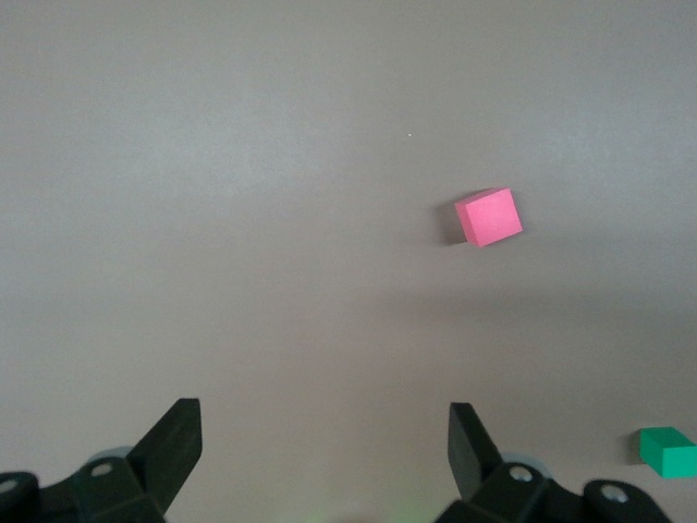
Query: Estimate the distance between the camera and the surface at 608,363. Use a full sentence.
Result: The estimated depth of the surface at 608,363 from the camera is 63.2 centimetres.
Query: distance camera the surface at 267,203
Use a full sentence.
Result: The depth of the surface at 267,203 is 60.1 centimetres.
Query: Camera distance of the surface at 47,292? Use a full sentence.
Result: In camera coordinates, the surface at 47,292 has a depth of 63.3 centimetres.
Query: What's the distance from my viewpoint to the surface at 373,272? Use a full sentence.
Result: Seen from the camera, the surface at 373,272 lies at a depth of 61.6 centimetres.
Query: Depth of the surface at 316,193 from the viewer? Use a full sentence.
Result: The camera depth at the surface at 316,193 is 59.7 centimetres.
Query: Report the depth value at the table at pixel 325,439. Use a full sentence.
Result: The range from the camera to the table at pixel 325,439 is 66.6 centimetres.
